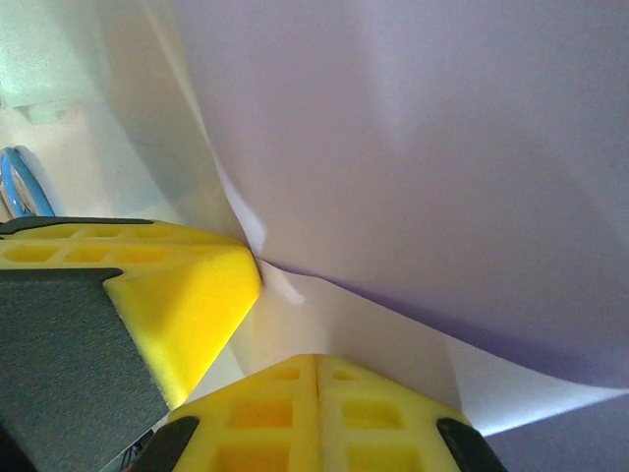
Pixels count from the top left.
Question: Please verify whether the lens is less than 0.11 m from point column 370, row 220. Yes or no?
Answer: yes

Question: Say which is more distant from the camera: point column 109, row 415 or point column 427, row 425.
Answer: point column 109, row 415

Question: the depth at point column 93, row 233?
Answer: 0.108 m

